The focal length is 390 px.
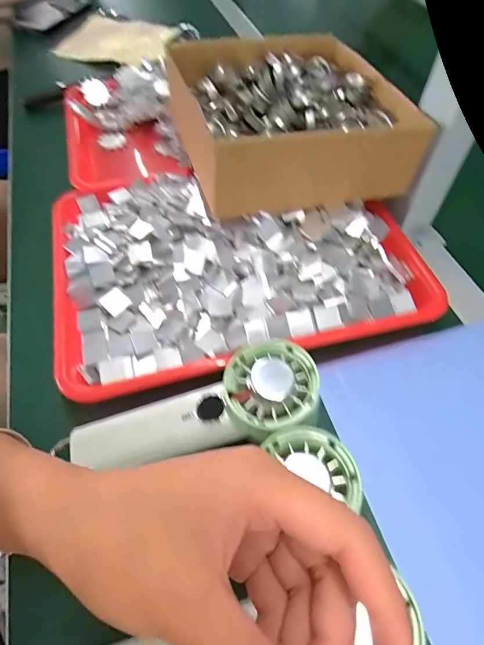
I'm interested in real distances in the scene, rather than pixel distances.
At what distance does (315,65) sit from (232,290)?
0.278 metres

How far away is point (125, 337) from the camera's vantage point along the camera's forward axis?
336 millimetres

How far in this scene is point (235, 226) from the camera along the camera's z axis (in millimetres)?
364

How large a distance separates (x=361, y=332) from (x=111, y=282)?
0.223 meters

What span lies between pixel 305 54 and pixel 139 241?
289 millimetres

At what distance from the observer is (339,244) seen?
1.178 ft

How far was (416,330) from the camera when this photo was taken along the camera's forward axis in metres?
0.343

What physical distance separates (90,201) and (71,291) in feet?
0.388

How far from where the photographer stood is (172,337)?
0.337 m

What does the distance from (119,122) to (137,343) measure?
0.341 meters

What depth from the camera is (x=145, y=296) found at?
1.172ft

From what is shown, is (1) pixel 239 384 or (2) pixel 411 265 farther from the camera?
(2) pixel 411 265

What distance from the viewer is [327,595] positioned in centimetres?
13.9

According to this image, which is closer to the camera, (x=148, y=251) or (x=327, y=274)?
(x=327, y=274)

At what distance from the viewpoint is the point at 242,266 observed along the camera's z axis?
0.355 meters

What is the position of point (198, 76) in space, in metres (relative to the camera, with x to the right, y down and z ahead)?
(-0.047, -0.264, 0.424)

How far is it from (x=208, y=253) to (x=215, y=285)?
0.110 ft

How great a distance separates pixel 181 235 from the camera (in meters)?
0.390

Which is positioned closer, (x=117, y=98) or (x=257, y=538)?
(x=257, y=538)

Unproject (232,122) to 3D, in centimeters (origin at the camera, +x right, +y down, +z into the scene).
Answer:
(-1.0, -20.7, 40.7)

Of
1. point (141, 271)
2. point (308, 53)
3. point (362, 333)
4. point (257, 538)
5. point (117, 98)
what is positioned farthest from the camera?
point (117, 98)

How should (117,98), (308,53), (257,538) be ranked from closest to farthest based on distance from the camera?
(257,538) → (308,53) → (117,98)

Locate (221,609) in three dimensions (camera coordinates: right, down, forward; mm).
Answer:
(-6, 89, 123)
